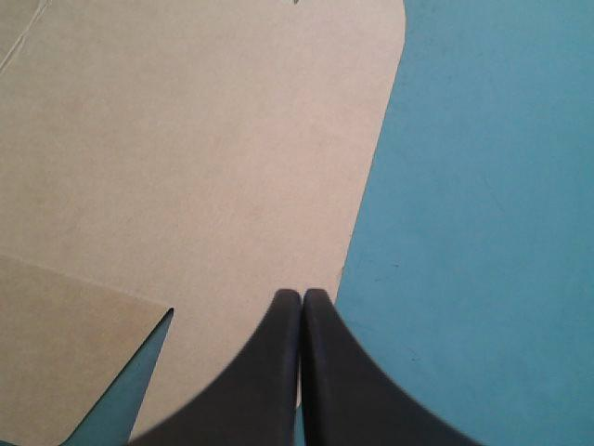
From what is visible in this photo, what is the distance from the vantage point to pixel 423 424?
0.065 meters

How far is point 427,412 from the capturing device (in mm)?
69

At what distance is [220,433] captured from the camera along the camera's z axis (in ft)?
0.200

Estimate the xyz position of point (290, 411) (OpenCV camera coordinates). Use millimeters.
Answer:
(-1, 32, 69)

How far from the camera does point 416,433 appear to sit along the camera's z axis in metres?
0.062

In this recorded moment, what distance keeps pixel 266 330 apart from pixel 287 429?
0.033 m

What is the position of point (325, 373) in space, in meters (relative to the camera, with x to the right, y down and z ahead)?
(0.005, 0.030, 0.080)

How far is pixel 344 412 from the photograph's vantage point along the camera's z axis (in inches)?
2.67

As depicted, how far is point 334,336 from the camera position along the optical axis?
0.093 meters

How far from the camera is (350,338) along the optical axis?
9.3 cm

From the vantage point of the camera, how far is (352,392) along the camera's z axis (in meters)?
0.074

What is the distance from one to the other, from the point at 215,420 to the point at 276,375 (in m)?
0.016

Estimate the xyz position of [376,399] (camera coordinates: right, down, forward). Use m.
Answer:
(0.013, 0.031, 0.072)

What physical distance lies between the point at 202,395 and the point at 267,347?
19 millimetres

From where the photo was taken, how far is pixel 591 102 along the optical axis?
0.268 meters
